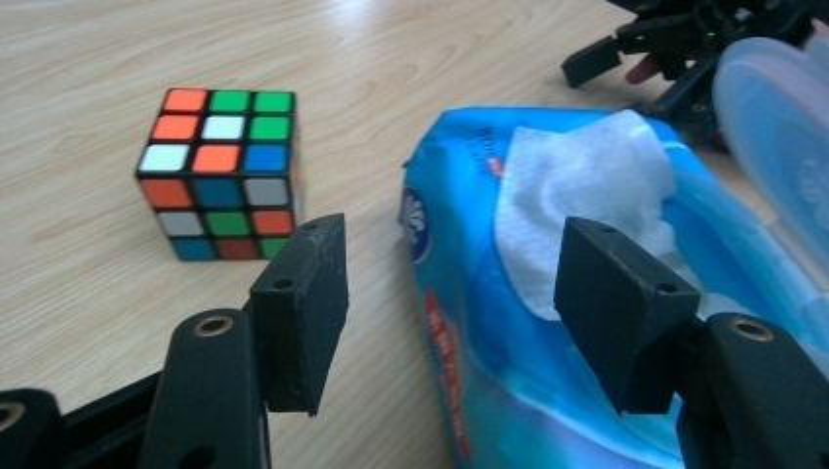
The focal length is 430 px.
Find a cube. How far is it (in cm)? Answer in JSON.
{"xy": [218, 170], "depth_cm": 16.0}
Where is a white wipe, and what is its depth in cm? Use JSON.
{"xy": [591, 172], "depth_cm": 14.7}
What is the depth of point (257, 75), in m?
0.296
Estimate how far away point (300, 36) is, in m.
0.335
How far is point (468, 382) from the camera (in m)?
0.137
